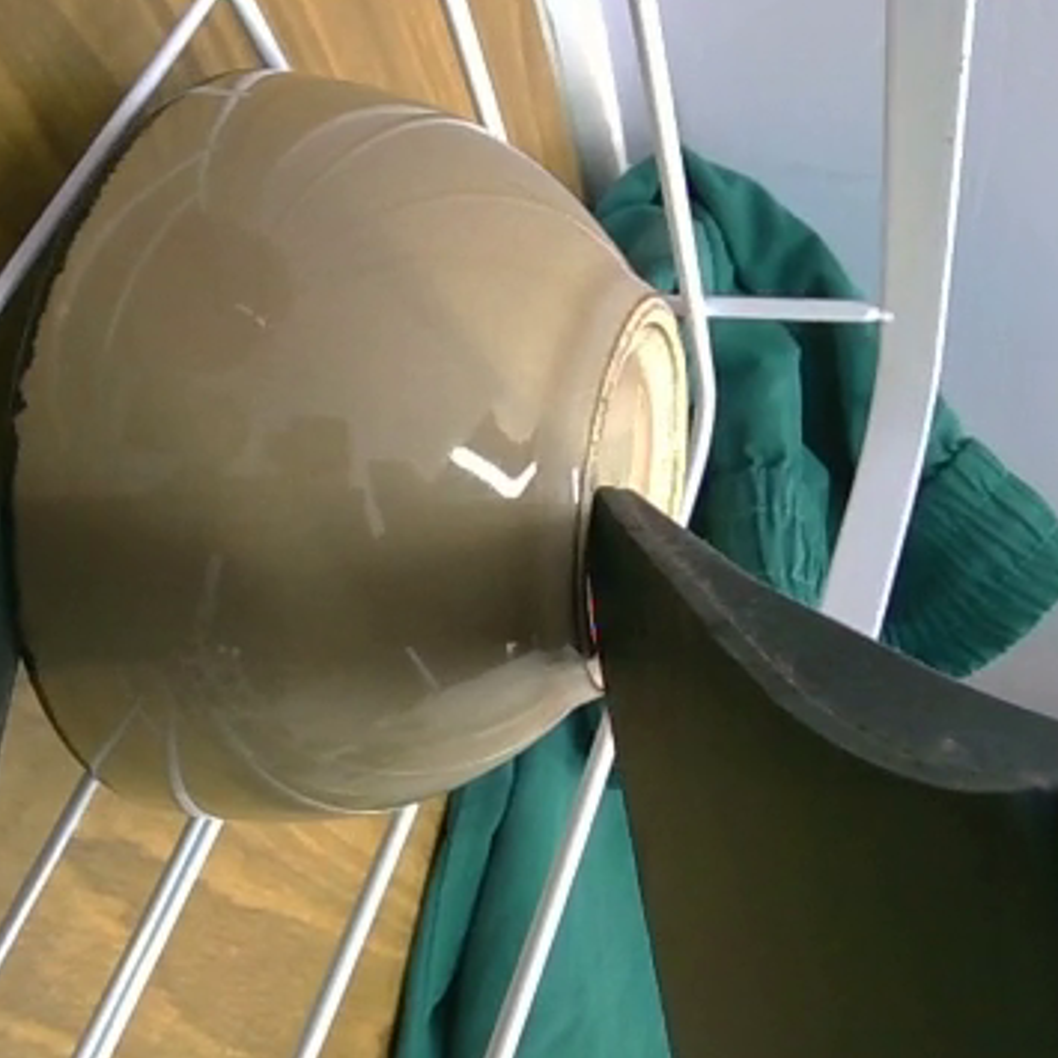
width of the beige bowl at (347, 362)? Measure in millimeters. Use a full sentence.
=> A grasp on the beige bowl at (347, 362) requires a jaw opening of about 65 millimeters.
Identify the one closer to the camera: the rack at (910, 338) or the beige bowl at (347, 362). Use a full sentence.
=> Of the rack at (910, 338) and the beige bowl at (347, 362), nearest the camera position is the beige bowl.
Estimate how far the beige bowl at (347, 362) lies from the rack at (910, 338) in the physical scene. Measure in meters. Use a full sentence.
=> The segment joining the rack at (910, 338) and the beige bowl at (347, 362) has a length of 0.118 meters.
